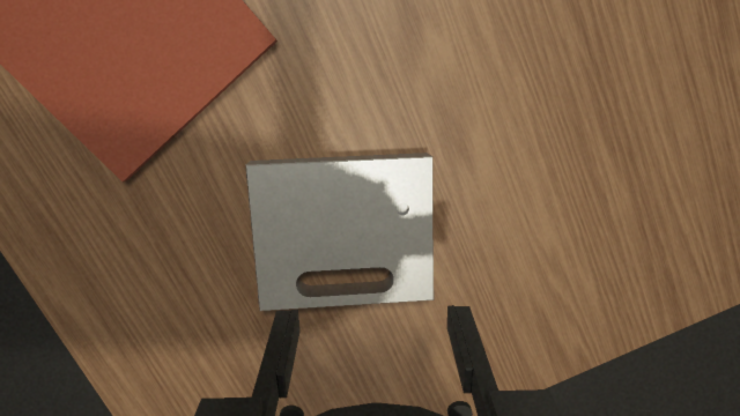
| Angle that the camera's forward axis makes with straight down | 14° |
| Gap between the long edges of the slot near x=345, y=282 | 13mm |
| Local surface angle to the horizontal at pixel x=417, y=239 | 0° |
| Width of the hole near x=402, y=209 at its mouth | 6mm |
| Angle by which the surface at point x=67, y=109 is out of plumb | 90° |
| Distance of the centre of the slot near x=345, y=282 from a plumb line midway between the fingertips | 17mm |
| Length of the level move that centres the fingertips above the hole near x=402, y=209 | 29mm |
